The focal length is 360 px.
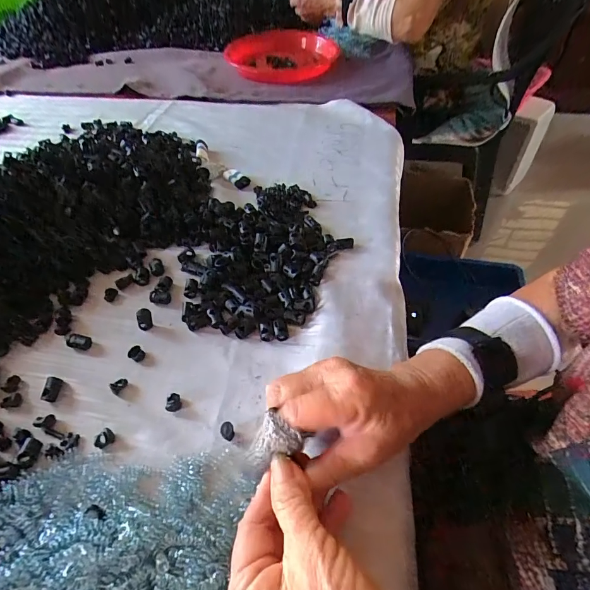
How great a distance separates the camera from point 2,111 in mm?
647

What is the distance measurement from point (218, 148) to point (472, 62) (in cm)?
51.5

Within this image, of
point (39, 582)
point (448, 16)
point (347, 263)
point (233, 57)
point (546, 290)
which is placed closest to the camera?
point (39, 582)

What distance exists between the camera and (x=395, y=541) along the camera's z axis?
0.237 metres

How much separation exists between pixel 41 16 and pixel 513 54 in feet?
3.540

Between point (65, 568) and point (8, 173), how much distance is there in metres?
0.381

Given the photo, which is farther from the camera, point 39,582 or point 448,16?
point 448,16

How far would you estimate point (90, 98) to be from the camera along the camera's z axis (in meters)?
0.672

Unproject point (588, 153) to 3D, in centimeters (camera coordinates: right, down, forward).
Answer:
(79.0, -38.0, 98.1)

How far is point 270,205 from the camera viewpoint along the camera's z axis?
437 millimetres

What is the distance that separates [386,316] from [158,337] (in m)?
0.221

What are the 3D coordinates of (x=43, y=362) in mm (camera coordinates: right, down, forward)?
(-230, 61, 326)

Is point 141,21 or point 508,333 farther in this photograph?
point 141,21

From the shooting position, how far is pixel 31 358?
12.97 inches

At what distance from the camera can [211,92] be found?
0.619 meters

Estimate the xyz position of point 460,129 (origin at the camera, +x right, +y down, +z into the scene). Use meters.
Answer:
(0.325, -0.326, 0.714)

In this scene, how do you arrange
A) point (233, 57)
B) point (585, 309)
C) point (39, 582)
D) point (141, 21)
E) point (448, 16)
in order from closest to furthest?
point (39, 582) → point (585, 309) → point (448, 16) → point (233, 57) → point (141, 21)

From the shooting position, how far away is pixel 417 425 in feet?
0.794

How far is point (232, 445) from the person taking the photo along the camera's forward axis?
0.277 metres

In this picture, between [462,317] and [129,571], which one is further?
[462,317]

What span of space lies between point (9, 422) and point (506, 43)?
0.984 meters

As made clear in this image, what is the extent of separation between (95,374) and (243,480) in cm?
16.3

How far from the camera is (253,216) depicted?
1.366 ft
